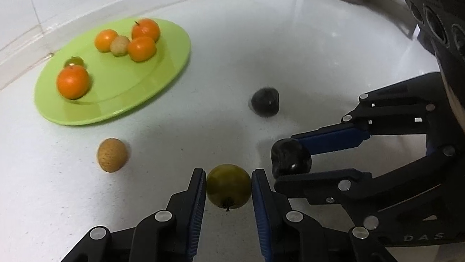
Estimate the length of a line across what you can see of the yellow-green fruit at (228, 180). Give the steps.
Physical size ≈ 2.8 cm
Opposite edges: (228, 164), (228, 210)
Size in pixels = 210 − 164 = 46 px
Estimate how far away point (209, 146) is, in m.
0.187
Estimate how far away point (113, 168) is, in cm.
15.6
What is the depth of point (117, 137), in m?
0.187
